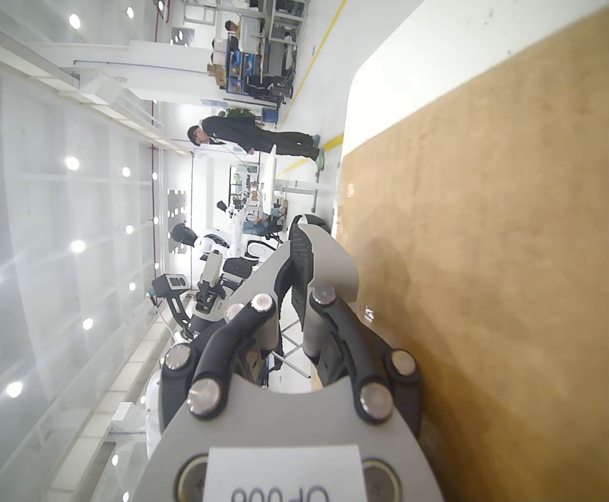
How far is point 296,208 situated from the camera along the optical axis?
11.614ft

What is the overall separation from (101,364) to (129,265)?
7.151ft

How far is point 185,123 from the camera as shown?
6.308 m

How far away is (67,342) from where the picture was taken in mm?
3854

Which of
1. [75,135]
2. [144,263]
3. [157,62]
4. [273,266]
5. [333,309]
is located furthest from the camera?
[144,263]

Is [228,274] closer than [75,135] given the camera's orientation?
Yes

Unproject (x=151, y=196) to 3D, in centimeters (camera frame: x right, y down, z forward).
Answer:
(-402.9, -130.9, 619.3)

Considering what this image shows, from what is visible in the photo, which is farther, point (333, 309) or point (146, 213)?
point (146, 213)

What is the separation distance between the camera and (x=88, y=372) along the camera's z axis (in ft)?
13.978

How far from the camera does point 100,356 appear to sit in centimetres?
457.9

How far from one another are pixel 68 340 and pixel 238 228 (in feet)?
15.033

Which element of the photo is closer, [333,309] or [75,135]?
[333,309]

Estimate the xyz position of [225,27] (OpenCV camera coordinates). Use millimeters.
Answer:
(-1517, -4568, 4499)

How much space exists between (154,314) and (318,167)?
626.9 centimetres

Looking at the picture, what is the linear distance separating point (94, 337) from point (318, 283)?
629.6cm

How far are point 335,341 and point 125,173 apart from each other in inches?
268.83

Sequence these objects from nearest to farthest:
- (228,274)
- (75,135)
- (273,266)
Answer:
(273,266) → (228,274) → (75,135)

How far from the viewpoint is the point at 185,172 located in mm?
6534

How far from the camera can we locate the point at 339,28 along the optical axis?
213.3 centimetres

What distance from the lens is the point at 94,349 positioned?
4.450m

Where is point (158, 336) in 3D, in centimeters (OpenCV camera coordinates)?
(-351.4, 233.4, 567.1)

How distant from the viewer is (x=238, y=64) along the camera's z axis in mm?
4660

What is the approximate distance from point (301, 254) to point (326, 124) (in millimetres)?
2706
